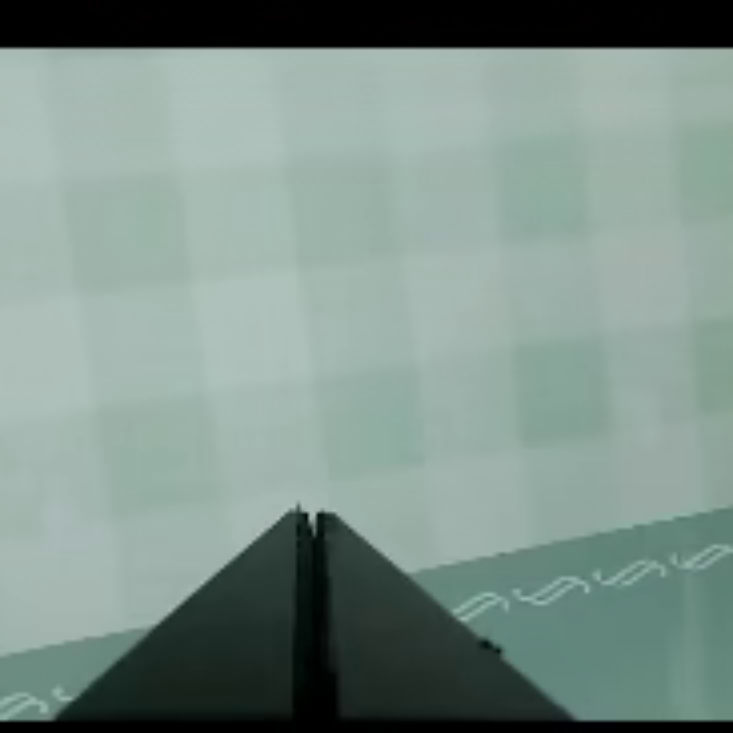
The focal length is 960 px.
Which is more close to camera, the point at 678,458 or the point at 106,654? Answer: the point at 106,654
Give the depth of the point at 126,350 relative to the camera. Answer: 32.8 cm
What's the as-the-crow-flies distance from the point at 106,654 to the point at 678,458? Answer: 23.4 cm
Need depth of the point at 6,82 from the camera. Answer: 31.5 cm
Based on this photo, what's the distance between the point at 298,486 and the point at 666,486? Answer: 15.2 cm
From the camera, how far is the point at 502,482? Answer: 37.0 cm
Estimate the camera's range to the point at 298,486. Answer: 34.6 cm
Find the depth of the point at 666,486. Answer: 39.0 cm
